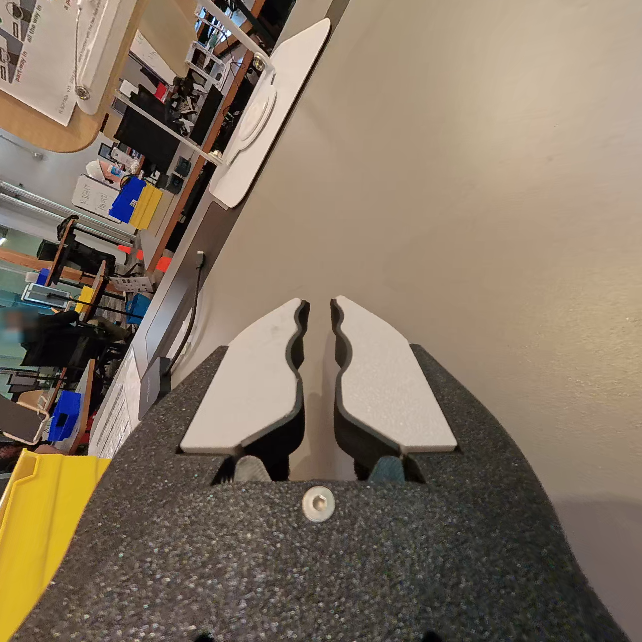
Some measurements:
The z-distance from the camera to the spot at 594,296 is 4 inches.
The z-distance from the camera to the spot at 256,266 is 10 inches.
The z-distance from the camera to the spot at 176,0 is 50 inches.
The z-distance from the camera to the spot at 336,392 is 3 inches.
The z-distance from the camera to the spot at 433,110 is 6 inches.
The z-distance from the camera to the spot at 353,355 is 4 inches.
